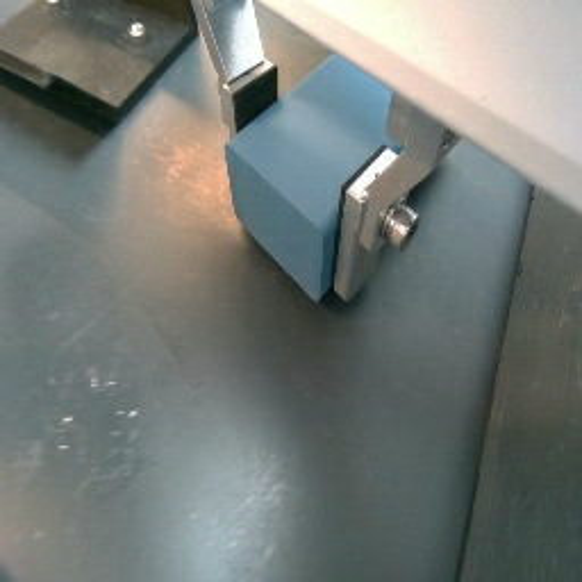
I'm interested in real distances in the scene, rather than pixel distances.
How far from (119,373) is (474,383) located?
0.132 meters

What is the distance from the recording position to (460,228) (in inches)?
6.21

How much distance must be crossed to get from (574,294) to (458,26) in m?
0.091

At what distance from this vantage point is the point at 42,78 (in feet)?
0.514

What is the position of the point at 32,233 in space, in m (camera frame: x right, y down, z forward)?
(-0.119, -0.021, 0.166)

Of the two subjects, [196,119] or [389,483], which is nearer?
[389,483]

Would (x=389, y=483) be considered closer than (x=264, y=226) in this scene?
Yes

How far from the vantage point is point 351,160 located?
0.423 ft

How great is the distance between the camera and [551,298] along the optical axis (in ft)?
0.397

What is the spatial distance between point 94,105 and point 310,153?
0.128 metres

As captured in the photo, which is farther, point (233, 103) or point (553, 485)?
point (233, 103)

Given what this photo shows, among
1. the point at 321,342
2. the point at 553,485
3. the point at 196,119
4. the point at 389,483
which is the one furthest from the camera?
the point at 196,119

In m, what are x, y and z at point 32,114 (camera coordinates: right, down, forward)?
(-0.146, -0.077, 0.203)

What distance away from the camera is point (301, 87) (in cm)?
15.2

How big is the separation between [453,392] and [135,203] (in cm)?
15.3

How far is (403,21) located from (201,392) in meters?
0.106

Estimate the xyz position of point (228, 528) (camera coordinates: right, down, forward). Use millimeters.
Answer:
(-18, 56, 112)

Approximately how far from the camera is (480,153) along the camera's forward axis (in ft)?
0.583

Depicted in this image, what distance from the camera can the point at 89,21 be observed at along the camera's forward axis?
232 mm

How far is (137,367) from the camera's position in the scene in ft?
0.446

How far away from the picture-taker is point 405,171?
96 millimetres

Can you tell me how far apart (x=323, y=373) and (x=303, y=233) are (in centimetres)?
4.0

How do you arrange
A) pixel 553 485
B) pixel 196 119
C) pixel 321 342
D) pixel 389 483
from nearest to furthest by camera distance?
1. pixel 553 485
2. pixel 389 483
3. pixel 321 342
4. pixel 196 119
